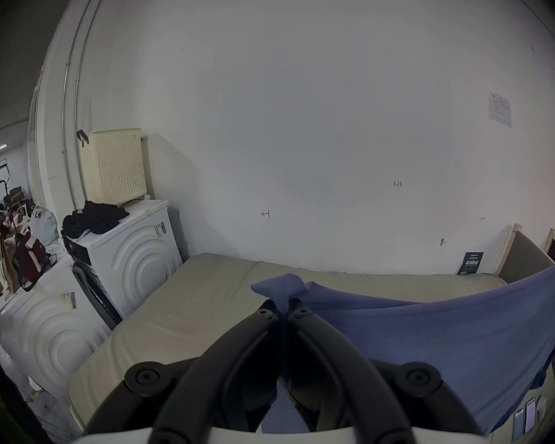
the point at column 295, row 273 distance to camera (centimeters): 94.6
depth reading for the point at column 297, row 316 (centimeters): 8.8
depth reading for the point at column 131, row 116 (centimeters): 98.8
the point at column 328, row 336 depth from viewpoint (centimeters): 6.9
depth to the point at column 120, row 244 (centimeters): 71.0
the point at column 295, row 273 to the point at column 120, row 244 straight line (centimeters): 89.7
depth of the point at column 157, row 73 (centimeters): 80.3
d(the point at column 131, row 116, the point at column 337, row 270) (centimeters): 177.4
